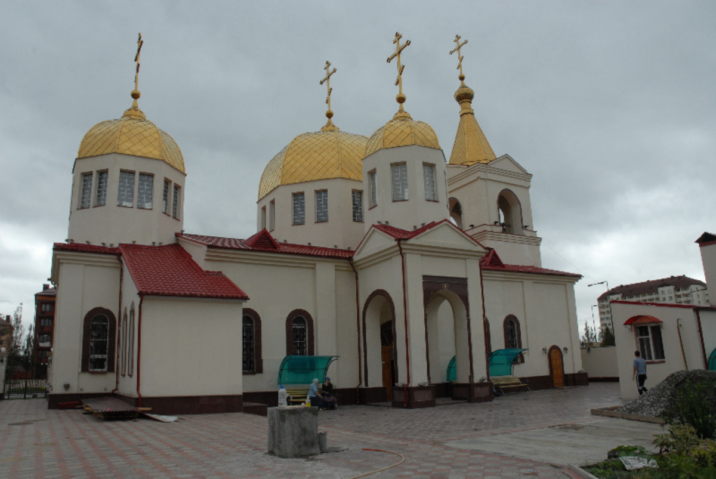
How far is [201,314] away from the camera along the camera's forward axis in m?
16.8

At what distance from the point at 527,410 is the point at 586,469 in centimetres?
951

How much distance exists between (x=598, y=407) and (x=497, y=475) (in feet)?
34.7

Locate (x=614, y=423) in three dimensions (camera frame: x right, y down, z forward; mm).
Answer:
(5932, 4258, 12695)

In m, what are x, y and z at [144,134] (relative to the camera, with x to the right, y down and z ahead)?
(-8.56, -4.21, 22.06)

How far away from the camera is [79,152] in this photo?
21656mm

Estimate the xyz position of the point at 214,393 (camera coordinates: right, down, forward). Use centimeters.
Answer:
(-426, 457, 1633)

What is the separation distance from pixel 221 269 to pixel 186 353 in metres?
4.36

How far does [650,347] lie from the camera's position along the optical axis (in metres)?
18.2

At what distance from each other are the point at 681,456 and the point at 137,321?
13999mm

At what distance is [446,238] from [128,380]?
11.6 m

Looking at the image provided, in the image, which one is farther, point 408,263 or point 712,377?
point 408,263

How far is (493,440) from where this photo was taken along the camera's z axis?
1055 centimetres

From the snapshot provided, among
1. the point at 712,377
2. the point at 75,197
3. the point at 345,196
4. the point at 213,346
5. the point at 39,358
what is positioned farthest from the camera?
the point at 39,358

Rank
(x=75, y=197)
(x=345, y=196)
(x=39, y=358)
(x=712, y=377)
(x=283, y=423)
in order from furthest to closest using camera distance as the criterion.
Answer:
(x=39, y=358)
(x=345, y=196)
(x=75, y=197)
(x=712, y=377)
(x=283, y=423)

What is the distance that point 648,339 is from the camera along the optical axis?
60.1ft

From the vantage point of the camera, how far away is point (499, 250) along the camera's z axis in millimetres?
28000

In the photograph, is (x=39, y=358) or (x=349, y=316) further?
(x=39, y=358)

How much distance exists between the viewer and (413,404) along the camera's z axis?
17.8 m

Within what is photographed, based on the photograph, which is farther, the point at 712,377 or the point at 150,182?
the point at 150,182

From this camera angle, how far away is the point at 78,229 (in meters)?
20.8

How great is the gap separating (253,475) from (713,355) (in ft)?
53.1

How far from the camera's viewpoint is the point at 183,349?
16.3 meters
